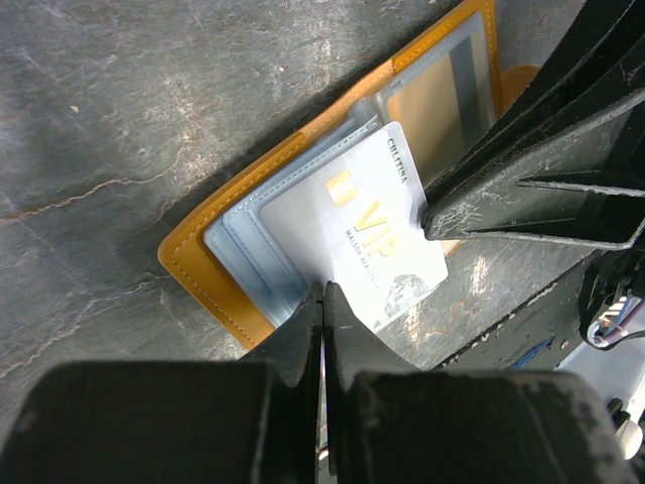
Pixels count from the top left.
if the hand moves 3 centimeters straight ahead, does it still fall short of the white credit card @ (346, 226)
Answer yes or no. No
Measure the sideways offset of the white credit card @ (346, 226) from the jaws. Right: 0.8 centimeters
